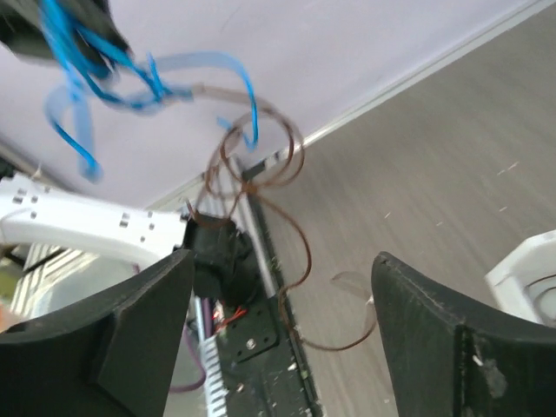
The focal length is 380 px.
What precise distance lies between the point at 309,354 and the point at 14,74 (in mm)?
584

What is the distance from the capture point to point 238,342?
0.492 meters

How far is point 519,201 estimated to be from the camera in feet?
1.418

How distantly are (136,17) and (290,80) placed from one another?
0.266 m

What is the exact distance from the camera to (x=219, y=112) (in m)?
0.691

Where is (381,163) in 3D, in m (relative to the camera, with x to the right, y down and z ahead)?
(0.157, -0.068, 0.566)

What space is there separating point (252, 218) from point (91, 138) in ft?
1.048

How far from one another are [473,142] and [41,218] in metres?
0.536

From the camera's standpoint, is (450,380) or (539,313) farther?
(539,313)

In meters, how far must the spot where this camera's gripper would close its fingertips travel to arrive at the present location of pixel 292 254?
0.401

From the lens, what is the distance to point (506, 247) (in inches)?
16.10

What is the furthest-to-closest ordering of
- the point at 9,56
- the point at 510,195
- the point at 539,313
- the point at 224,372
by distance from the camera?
1. the point at 9,56
2. the point at 224,372
3. the point at 510,195
4. the point at 539,313

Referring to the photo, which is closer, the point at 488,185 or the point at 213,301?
the point at 488,185

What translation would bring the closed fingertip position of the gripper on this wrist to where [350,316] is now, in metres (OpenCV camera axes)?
(0.087, 0.110, 0.299)

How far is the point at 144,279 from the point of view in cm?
10.9

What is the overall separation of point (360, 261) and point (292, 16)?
40.6 centimetres

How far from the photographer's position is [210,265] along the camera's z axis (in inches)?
16.67

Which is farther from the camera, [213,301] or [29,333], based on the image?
[213,301]

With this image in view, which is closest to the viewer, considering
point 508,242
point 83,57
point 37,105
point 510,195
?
point 83,57

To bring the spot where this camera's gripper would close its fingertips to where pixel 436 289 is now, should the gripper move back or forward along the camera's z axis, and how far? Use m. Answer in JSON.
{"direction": "back", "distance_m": 0.051}

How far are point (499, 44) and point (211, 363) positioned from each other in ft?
2.153

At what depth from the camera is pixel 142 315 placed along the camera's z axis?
9.9cm

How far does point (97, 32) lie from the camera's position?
12.1 centimetres

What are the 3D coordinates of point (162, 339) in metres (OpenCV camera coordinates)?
(-0.035, 0.040, 0.115)

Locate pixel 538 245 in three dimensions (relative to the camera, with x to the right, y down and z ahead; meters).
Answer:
(0.230, 0.033, 0.323)

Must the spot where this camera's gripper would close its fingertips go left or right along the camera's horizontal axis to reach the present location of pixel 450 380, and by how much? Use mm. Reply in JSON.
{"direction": "right", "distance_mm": 36}

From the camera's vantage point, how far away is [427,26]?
67.3 cm
